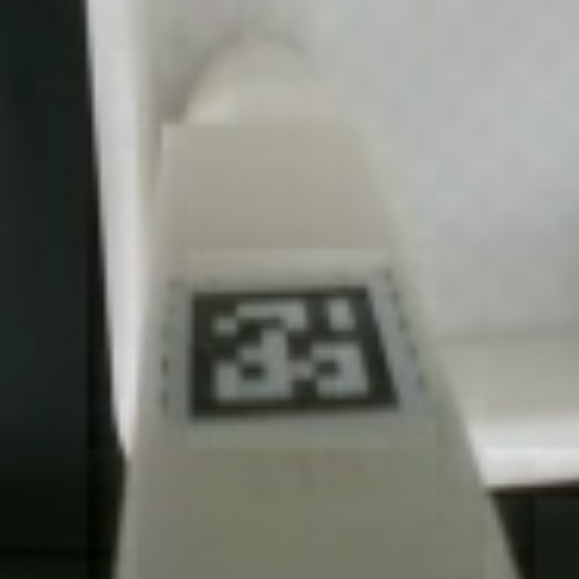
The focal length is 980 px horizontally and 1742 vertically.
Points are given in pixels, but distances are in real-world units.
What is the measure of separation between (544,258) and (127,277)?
80 mm

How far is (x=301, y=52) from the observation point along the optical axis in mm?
184

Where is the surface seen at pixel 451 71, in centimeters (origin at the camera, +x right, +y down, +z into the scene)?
(3.0, -2.3, 18.6)

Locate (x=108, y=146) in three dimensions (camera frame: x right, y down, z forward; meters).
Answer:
(-0.034, -0.015, 0.184)

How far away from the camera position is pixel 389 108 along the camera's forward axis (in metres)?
0.187

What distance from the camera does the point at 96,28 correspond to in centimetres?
18.0

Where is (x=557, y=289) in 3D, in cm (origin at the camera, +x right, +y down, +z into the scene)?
(5.2, 0.0, 19.3)

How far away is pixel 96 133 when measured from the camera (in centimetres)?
18.6

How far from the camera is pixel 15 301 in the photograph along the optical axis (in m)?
0.192

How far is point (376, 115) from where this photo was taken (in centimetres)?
18.7

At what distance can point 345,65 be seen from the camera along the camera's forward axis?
0.185m

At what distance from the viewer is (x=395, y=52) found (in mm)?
185

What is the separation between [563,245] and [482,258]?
15mm

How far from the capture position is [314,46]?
0.605 ft

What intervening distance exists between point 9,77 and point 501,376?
9.9cm
